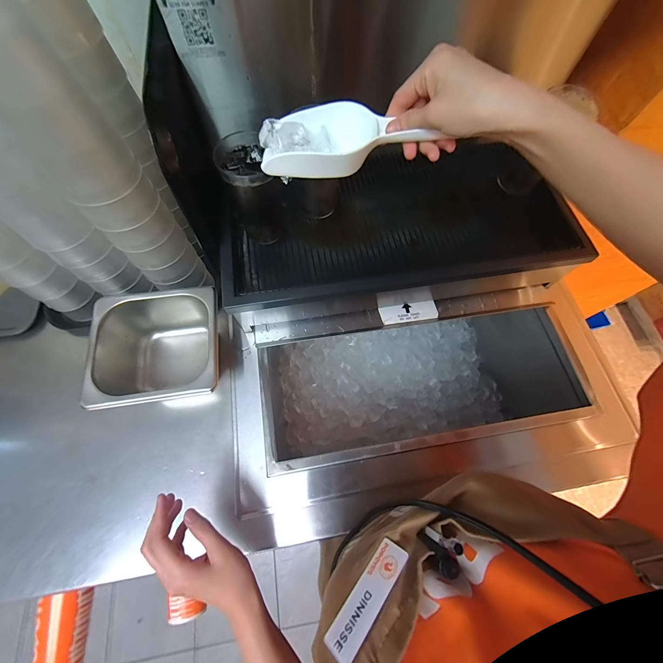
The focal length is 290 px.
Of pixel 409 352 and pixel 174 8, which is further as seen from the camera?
pixel 409 352

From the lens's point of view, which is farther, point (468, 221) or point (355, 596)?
point (468, 221)

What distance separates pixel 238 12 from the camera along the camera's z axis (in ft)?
1.438

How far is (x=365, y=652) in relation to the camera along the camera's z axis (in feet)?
0.598

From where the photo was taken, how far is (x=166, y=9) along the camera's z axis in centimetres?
32.6

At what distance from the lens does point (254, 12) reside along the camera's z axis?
0.436 meters

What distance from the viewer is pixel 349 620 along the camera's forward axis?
7.79 inches

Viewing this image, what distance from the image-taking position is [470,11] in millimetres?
427

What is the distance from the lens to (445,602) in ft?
0.621

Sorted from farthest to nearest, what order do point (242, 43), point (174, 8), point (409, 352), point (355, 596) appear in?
point (409, 352)
point (242, 43)
point (174, 8)
point (355, 596)

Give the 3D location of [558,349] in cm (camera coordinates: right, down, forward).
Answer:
(40.7, 3.3, 52.7)

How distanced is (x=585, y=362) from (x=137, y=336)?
2.501 feet

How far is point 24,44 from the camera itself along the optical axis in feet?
0.749

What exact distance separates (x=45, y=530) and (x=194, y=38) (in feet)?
2.177

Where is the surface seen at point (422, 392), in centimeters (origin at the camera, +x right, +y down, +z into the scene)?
(22.8, 15.3, 74.1)

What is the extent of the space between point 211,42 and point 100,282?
35.5 cm

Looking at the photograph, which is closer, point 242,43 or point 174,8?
point 174,8

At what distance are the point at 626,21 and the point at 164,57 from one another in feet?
2.169

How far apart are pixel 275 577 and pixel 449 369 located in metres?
1.022

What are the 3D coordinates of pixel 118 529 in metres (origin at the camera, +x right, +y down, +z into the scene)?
(-0.290, 0.271, 0.401)

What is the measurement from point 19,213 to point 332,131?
359mm

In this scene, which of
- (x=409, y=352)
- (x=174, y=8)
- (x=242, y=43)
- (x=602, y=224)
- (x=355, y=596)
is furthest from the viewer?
(x=409, y=352)

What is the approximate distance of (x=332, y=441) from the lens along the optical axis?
0.633 m
